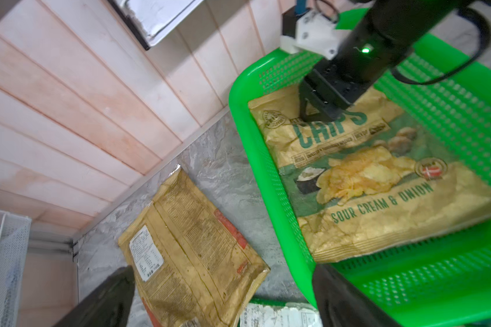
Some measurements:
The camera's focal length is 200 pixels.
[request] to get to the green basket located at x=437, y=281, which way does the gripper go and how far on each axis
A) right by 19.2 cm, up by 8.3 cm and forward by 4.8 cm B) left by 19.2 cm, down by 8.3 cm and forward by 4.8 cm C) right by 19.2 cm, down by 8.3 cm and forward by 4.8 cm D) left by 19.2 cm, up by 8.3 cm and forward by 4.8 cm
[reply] C
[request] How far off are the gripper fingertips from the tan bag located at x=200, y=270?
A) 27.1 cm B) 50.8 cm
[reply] A
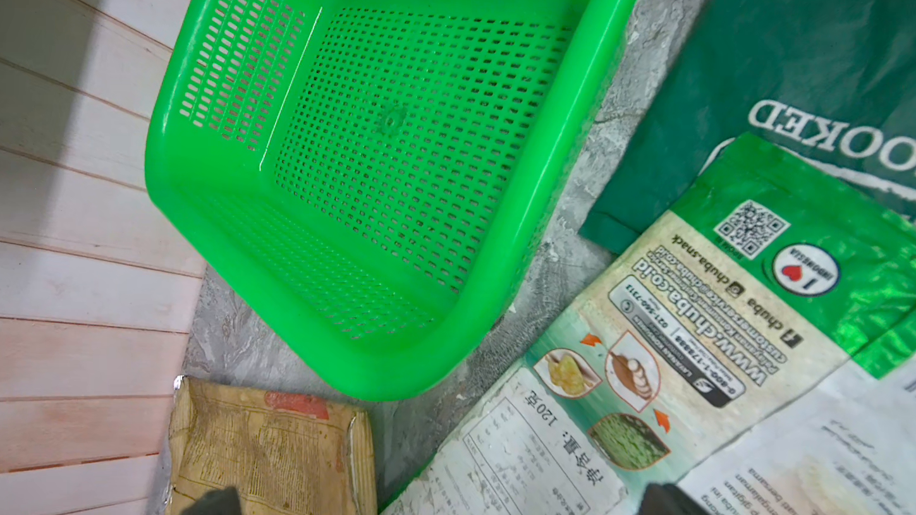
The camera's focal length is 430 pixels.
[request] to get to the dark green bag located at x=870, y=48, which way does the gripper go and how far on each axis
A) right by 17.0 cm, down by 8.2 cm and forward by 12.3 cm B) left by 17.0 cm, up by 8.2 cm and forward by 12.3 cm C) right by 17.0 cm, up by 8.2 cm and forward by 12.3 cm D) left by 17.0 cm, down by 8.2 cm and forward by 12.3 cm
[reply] C
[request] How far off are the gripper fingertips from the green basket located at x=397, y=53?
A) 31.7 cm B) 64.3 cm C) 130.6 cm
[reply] A
